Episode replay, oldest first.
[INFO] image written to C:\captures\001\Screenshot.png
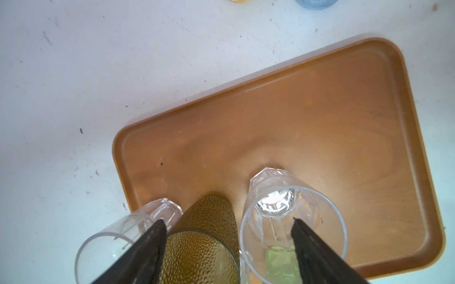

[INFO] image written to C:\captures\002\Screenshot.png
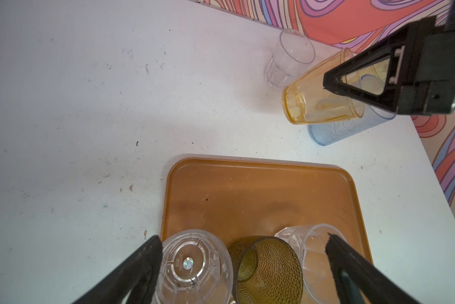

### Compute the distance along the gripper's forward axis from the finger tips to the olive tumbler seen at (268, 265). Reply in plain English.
The forward offset of the olive tumbler seen at (268, 265) from the gripper's fingertips along the gripper's axis is 8.2 cm.

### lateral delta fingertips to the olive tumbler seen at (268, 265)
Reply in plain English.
The left-right offset of the olive tumbler seen at (268, 265) with respect to the end effector is 3.5 cm to the right.

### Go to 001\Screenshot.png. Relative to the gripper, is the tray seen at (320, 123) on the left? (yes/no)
no

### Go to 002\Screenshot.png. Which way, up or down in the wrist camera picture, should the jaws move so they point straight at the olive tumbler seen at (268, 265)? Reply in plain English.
In the wrist camera image, pointing straight at the olive tumbler seen at (268, 265) requires the gripper to move down.

